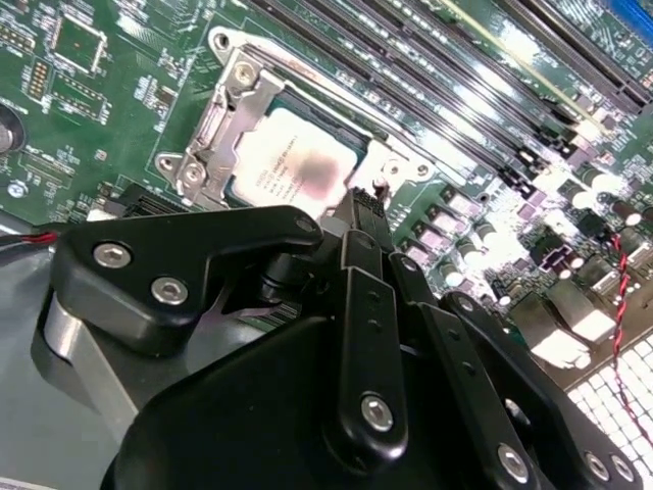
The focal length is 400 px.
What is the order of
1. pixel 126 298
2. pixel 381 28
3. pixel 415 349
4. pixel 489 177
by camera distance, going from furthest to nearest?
pixel 489 177, pixel 381 28, pixel 415 349, pixel 126 298

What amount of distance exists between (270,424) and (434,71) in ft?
0.452

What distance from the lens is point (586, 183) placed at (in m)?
0.171

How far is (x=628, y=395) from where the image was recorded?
17.1cm

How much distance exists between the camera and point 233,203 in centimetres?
17.7

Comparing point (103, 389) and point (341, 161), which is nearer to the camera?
point (103, 389)

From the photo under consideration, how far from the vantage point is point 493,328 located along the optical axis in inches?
4.55

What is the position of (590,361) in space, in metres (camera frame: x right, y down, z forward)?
(0.126, 0.057, 0.190)

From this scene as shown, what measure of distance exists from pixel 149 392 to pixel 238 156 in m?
0.114

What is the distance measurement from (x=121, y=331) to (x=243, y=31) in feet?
0.393

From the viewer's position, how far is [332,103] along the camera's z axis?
15.7 centimetres

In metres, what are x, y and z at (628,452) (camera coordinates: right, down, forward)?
(0.122, 0.085, 0.161)

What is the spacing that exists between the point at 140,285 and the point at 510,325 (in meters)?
0.197

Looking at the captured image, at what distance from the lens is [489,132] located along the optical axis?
0.163m

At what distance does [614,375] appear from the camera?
0.583ft

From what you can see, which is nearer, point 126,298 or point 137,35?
point 126,298

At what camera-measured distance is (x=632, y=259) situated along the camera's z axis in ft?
0.591

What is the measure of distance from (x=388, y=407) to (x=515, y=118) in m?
0.138

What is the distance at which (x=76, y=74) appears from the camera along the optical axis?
0.154 metres

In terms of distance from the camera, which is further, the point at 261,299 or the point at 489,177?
the point at 489,177

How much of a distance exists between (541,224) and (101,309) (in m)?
0.184

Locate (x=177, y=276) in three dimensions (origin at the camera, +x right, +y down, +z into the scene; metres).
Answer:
(-0.028, 0.006, 0.077)

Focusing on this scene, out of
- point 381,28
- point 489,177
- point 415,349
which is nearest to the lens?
point 415,349
